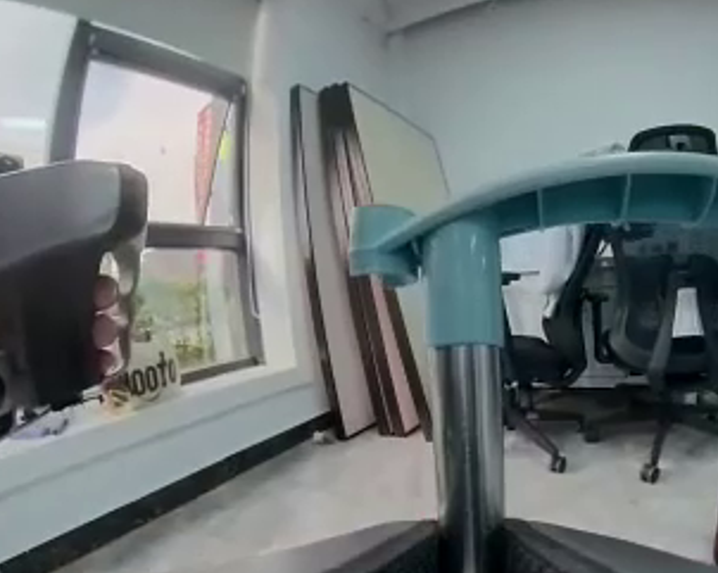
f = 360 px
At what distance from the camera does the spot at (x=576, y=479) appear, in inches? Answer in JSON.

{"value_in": 38.9}

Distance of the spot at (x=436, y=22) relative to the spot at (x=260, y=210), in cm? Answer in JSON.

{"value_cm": 208.8}

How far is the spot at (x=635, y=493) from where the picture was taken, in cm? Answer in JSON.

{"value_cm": 80.7}

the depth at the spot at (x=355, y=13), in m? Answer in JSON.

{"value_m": 2.517}

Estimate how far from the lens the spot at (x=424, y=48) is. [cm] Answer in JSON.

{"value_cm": 265.8}

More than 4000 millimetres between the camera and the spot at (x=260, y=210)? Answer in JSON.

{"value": false}

